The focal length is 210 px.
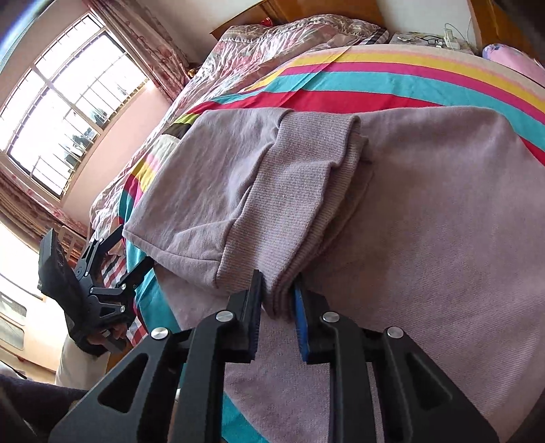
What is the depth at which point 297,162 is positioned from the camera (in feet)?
0.450

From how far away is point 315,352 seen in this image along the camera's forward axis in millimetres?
64

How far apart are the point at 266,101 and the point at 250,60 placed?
121.0cm

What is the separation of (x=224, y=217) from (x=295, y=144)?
77 millimetres

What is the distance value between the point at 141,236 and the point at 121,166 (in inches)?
81.19

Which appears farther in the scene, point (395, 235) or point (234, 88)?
point (234, 88)

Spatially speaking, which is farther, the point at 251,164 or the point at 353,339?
the point at 251,164

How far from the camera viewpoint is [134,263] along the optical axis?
0.904 feet

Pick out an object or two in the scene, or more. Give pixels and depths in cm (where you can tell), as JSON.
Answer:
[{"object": "ribbed cuffs", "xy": [307, 177], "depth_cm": 12.8}, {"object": "window", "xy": [61, 112]}, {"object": "pants", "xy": [443, 204], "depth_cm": 10.5}]

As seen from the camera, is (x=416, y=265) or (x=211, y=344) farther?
(x=416, y=265)

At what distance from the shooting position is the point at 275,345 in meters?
0.122

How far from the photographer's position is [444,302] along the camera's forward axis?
0.272 feet

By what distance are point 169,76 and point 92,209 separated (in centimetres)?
146.5

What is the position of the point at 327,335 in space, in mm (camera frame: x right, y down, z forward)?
(21, 42, 71)

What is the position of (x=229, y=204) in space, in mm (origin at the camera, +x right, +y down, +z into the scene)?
(-35, -17, 165)

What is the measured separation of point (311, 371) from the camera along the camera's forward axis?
10.3 cm

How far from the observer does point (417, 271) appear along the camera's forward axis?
100 millimetres

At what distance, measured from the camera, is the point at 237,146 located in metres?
0.187
